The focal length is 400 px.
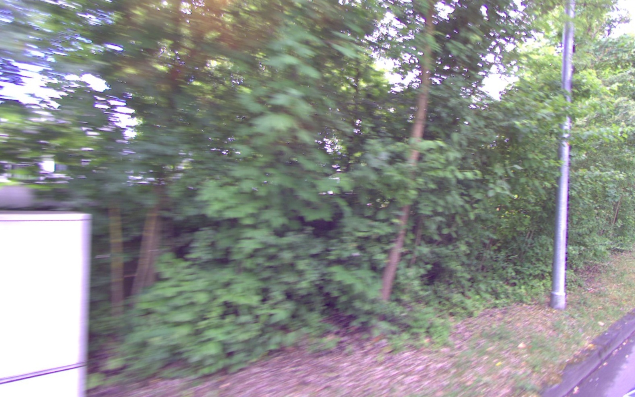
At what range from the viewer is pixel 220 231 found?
3.21 metres

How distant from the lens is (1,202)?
3227mm

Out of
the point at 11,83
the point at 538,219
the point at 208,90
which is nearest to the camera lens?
the point at 11,83

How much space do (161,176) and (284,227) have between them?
3.47ft

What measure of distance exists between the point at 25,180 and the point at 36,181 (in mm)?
147

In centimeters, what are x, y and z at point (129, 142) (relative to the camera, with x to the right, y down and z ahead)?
(-141, -41, 300)

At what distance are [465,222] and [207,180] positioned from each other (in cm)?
333

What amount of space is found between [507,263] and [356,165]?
4395mm

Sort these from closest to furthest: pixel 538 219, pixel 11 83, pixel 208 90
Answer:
pixel 11 83, pixel 208 90, pixel 538 219

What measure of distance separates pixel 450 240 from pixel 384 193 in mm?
2202

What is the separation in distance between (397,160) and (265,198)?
1.33 meters

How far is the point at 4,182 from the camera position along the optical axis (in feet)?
10.4

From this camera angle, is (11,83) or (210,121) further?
(210,121)

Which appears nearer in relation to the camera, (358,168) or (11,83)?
(11,83)

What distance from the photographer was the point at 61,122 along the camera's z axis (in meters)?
2.80

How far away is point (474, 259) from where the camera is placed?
5.77 meters

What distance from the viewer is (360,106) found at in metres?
4.07

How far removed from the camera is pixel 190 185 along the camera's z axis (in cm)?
309

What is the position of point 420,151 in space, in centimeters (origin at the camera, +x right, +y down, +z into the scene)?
(98, -43, 380)

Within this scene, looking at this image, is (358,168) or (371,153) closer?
(371,153)

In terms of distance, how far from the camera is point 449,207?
171 inches

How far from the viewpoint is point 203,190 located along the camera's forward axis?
2.86 metres

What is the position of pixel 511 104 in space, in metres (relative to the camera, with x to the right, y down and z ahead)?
(1.94, -0.90, 3.98)
